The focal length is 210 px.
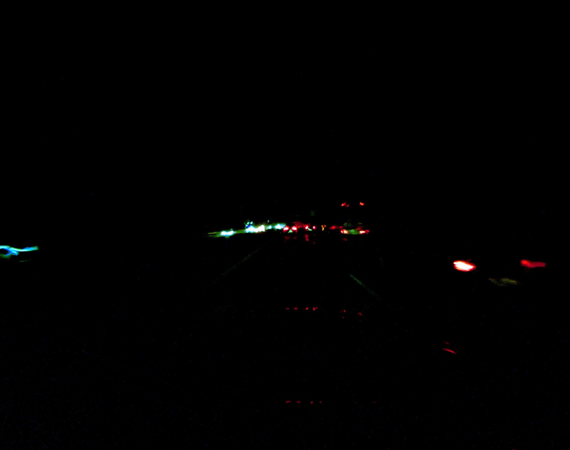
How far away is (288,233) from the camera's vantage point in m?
29.9

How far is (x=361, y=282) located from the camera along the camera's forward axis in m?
5.66

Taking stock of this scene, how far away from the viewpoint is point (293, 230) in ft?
97.9

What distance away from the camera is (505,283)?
9.58 ft

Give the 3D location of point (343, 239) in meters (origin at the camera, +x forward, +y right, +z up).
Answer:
(25.01, 6.37, -1.81)

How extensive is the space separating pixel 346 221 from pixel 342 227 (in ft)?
2.70

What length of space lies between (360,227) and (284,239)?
10.4 metres

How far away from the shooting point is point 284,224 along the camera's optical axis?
30167 mm

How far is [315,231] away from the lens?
3955cm

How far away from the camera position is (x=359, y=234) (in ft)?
82.0

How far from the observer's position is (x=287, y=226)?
30.0 metres

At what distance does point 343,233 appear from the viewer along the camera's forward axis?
2508 cm

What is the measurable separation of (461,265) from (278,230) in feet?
87.4

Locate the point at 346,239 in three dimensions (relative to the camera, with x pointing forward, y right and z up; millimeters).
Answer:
(24882, 6691, -1796)

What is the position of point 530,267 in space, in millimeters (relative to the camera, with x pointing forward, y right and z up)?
(2860, 3243, -578)
